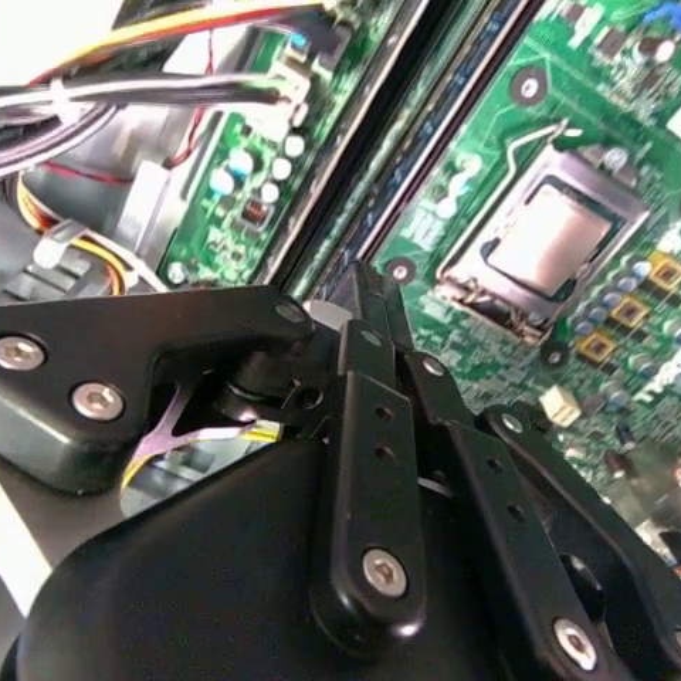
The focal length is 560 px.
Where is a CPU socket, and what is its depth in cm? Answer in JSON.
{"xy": [521, 263], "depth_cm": 20.4}
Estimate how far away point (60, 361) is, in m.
0.077
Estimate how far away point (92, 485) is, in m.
0.074
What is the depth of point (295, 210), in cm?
19.1
